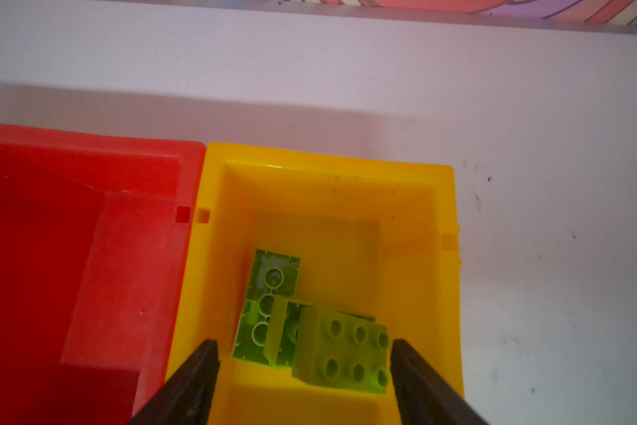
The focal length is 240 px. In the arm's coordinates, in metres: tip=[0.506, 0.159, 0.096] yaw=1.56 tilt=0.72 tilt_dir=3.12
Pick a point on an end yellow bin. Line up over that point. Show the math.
End yellow bin: at (361, 217)
Going straight down, the gripper lands at: (305, 341)
Offset right in the picture ≈ 0.041 m
Offset up in the picture ≈ 0.070 m
Picture right, in the arm's axes = (cos(yaw), sin(yaw)) = (cos(1.56), sin(1.56)) = (0.011, 1.000)
Picture up, in the arm's axes = (-sin(yaw), cos(yaw)) = (-1.000, 0.011)
Move = offset right · picture right + offset up · picture up = 0.041 · (0.011, 1.000) + 0.070 · (-1.000, 0.011) = (-0.070, 0.042) m
Goal = tip + move = (0.506, 0.159) + (-0.070, 0.042) = (0.436, 0.201) m
Distance to move = √((-0.070)² + 0.042²) = 0.082 m
Lined up before moving (within 0.02 m)? 0.082 ≥ 0.02, so no
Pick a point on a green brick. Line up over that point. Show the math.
Green brick: at (342, 346)
Going straight down, the gripper lands at: (305, 341)
Offset right in the picture ≈ 0.018 m
Offset up in the picture ≈ -0.002 m
Picture right, in the arm's axes = (cos(yaw), sin(yaw)) = (cos(1.56), sin(1.56)) = (0.011, 1.000)
Picture up, in the arm's axes = (-sin(yaw), cos(yaw)) = (-1.000, 0.011)
Move = offset right · picture right + offset up · picture up = 0.018 · (0.011, 1.000) + (-0.002) · (-1.000, 0.011) = (0.002, 0.018) m
Goal = tip + move = (0.506, 0.159) + (0.002, 0.018) = (0.508, 0.177) m
Distance to move = √(0.002² + 0.018²) = 0.018 m
Lined up before moving (within 0.02 m)? 0.018 < 0.02, so yes
